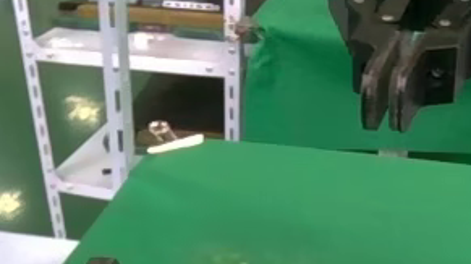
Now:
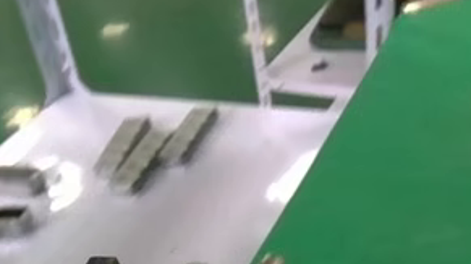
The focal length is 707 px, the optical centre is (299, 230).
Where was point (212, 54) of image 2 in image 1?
[15, 140]
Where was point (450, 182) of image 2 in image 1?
out of view
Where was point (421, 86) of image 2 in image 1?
[144, 236]
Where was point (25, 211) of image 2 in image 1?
out of view
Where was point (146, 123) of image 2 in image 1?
out of view
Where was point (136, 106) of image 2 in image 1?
out of view
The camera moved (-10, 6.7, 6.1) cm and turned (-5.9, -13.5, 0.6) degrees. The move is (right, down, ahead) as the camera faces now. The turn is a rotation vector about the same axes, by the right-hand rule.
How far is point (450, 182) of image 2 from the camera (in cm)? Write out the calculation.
Same point in image 1: out of view, so can't triangulate
Estimated depth ≈ 53.8 cm
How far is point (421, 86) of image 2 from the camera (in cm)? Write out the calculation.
Same point in image 1: (144, 236)
Lens distortion: small
With the camera's turn undone = (144, 236) rotated by (5.9, 13.5, -0.6) degrees = (313, 164)
Shift in x = 313 − 421 = -108 px
Pixels from centre = 313 − 299 = 14 px
Depth = (focal length × move right − pixels from centre × move ahead) ÷ shift = (707 × (-10) − 14 × 6.1) ÷ (-108) = (-7070 − 85.4) ÷ (-108) = -7155.4 ÷ (-108) = 66.3 cm
